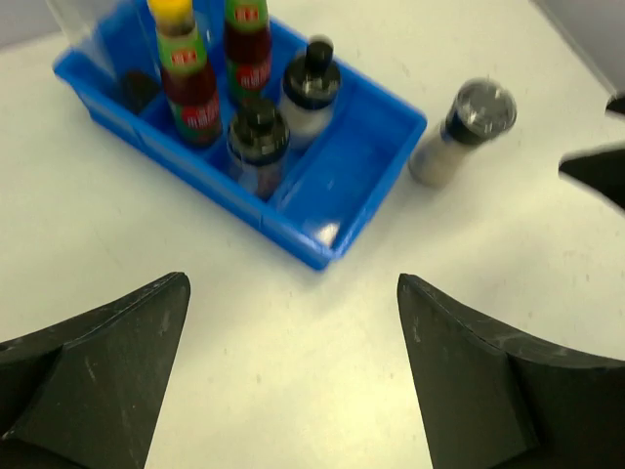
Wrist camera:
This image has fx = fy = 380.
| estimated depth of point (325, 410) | 16 inches |
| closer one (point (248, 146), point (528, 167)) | point (248, 146) |
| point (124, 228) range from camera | 17 inches |
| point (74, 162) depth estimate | 17 inches |
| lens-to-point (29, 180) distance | 17 inches |
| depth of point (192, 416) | 15 inches |
